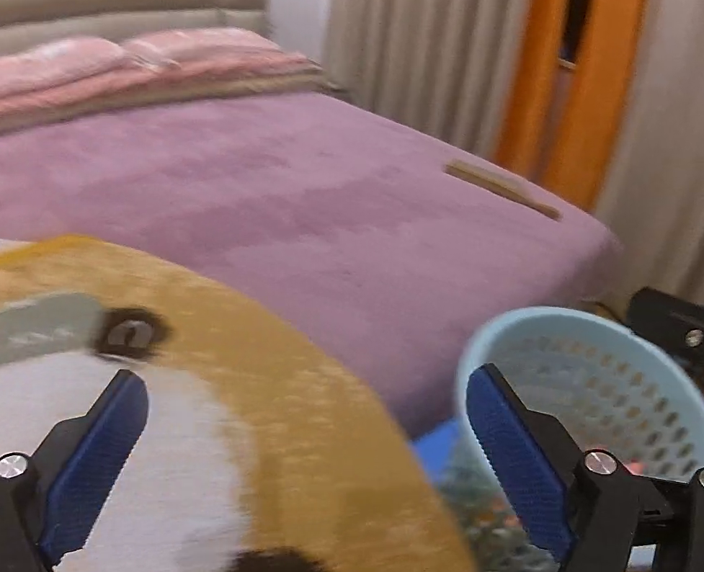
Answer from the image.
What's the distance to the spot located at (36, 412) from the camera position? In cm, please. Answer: ~19.7 cm
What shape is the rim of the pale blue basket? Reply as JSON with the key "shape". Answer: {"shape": "round"}
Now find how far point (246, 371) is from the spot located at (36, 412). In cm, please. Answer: ~13.0 cm
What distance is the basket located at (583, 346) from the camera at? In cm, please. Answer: ~41.3 cm
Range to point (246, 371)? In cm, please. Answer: ~25.6 cm
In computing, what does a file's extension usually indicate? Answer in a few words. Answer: The file's type or format
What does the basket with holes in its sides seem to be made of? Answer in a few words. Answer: Plastic
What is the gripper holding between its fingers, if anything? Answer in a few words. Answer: Nothing
